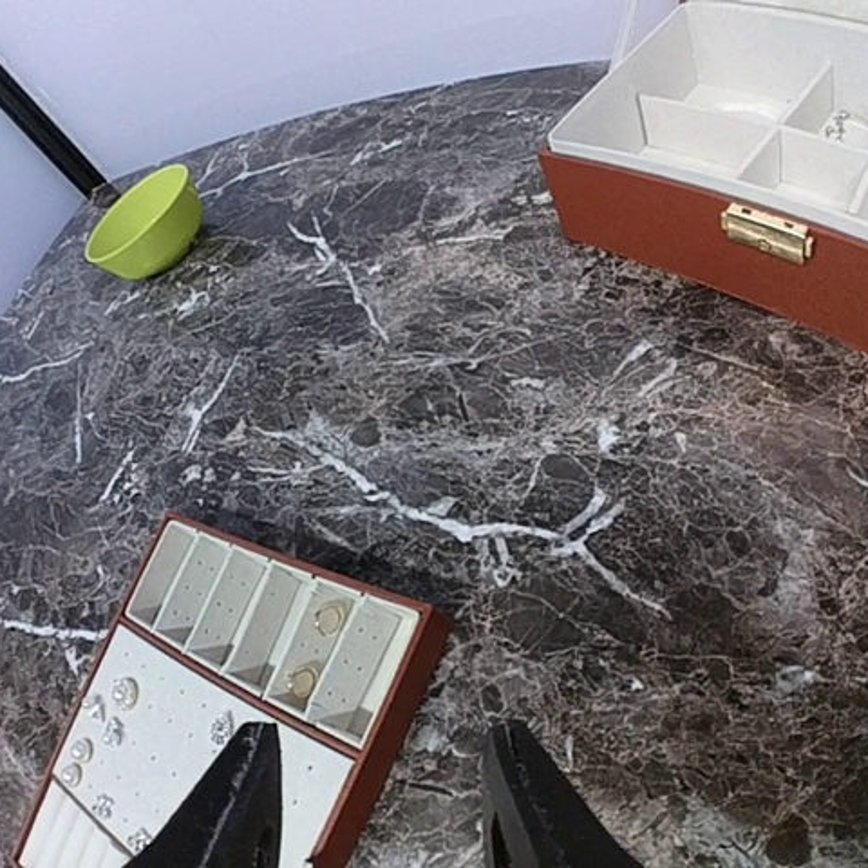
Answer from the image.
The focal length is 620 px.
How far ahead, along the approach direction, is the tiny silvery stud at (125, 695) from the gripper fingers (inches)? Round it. Something like 4in.
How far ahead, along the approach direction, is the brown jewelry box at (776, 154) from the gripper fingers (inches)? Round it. Something like 8in.
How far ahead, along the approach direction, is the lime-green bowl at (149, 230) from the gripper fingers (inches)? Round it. Something like 16in.
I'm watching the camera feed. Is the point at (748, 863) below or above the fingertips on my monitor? The point at (748, 863) appears below the fingertips in the picture.
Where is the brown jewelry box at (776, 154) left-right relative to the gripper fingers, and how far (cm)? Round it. About 19cm to the right, I think.
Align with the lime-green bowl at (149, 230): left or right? It's left for the lime-green bowl at (149, 230).
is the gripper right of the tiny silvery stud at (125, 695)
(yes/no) yes
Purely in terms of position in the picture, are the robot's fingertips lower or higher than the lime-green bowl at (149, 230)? The robot's fingertips are lower in the picture.
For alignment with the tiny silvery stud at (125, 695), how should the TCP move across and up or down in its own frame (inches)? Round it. It's 5in to the left and 5in down.
